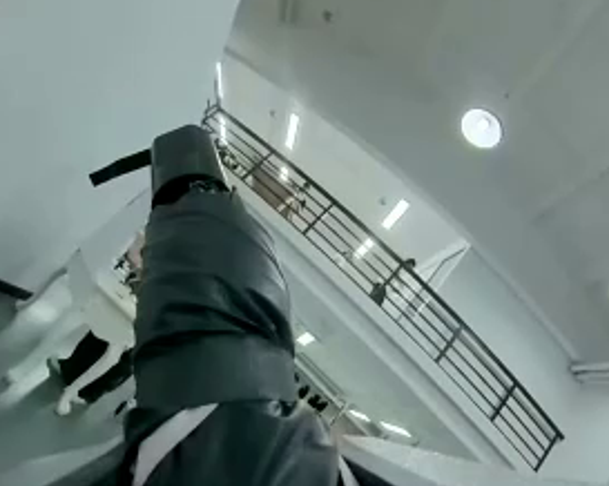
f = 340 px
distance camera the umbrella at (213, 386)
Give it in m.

~0.09 m.

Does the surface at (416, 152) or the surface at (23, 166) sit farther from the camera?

The surface at (416, 152).

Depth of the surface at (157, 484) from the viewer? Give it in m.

~0.07 m.

